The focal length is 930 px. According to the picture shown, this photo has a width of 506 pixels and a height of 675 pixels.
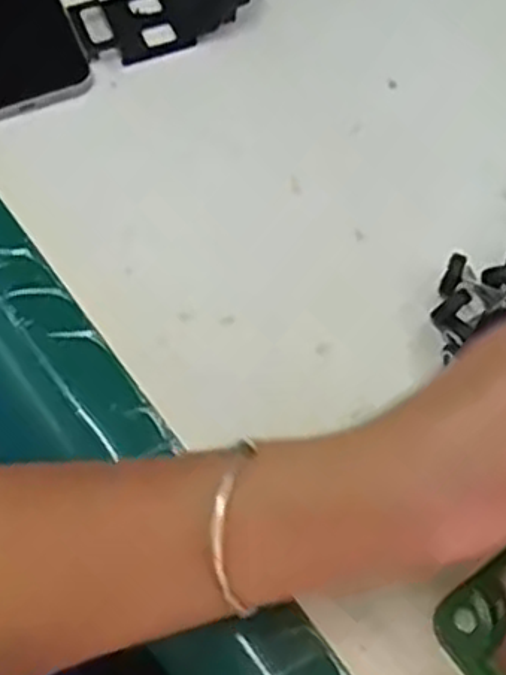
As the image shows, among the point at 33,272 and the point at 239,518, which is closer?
the point at 239,518

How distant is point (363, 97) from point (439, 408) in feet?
0.785

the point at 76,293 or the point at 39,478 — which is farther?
the point at 76,293

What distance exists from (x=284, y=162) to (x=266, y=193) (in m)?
0.021

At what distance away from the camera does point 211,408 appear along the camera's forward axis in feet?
1.349

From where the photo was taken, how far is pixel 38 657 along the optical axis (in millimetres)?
317

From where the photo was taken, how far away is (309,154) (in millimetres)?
474

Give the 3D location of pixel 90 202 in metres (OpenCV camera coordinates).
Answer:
(-0.079, -0.065, 0.453)

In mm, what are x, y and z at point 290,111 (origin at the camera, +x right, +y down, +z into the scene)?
(19, -116, 485)

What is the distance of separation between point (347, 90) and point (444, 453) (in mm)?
252

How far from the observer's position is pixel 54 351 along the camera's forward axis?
0.420 meters

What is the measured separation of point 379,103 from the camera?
488 millimetres

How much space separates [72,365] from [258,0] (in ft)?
0.757

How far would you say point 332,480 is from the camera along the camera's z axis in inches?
11.94

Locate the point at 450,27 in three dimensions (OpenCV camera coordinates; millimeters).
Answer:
(106, -167, 512)

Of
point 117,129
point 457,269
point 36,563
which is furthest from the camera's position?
point 117,129

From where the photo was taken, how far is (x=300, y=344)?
1.395 feet

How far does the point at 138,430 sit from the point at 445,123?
0.740 feet

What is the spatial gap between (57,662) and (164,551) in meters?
0.060

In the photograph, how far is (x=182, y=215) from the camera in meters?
0.456

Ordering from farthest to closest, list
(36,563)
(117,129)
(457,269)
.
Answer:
(117,129) → (457,269) → (36,563)

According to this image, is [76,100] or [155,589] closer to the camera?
[155,589]

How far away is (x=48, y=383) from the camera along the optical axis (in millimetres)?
422
